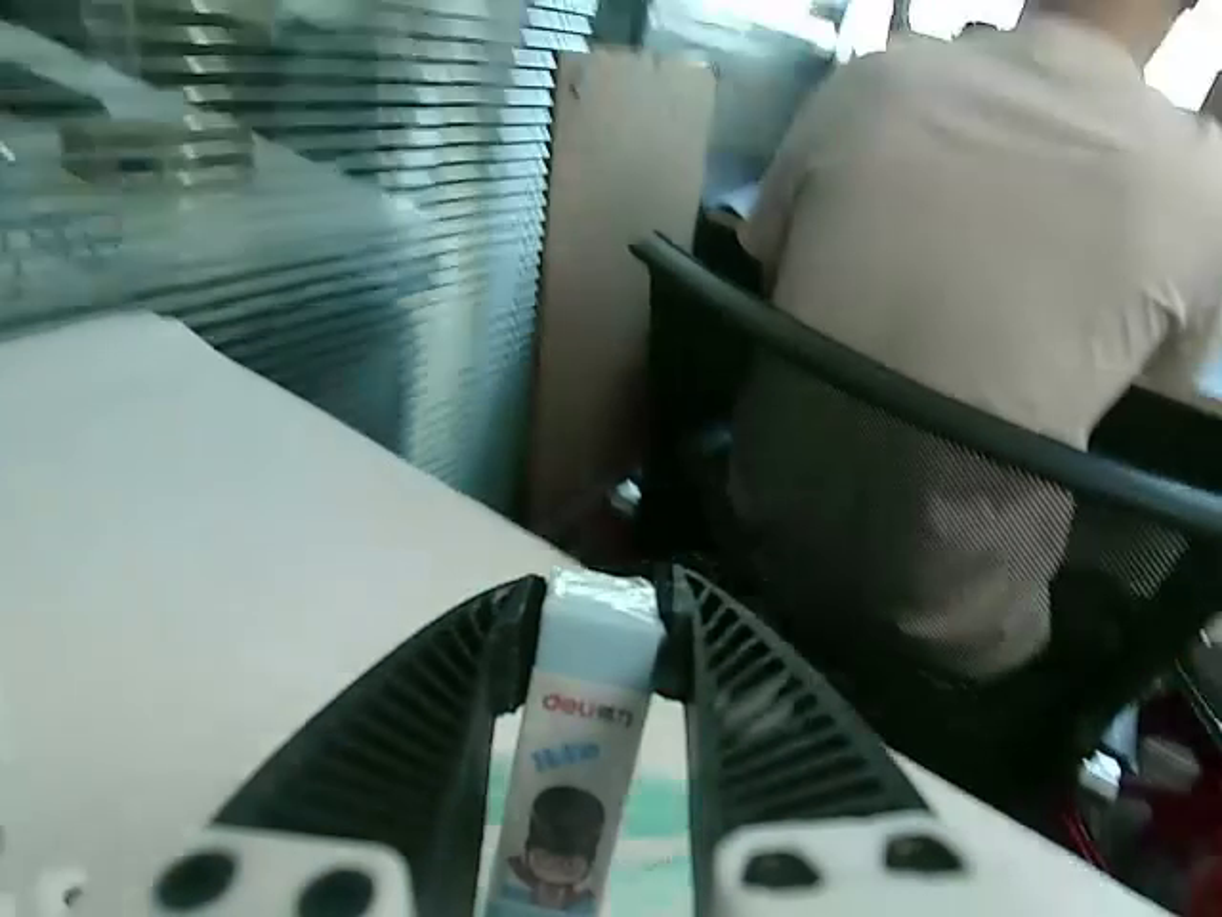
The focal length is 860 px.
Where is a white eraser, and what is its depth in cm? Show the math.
Pixel: (577, 747)
Endpoints: (518, 739), (634, 762)
Size in the image = √((634 - 518)² + (762 - 739)²) = 118 px
Physical size ≈ 1.8 cm
Distance = focal length × physical size / size in the image = 860 × 1.8 / 118 = 13.1 cm
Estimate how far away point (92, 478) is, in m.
0.58
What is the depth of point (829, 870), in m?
0.08
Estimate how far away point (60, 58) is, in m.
0.69
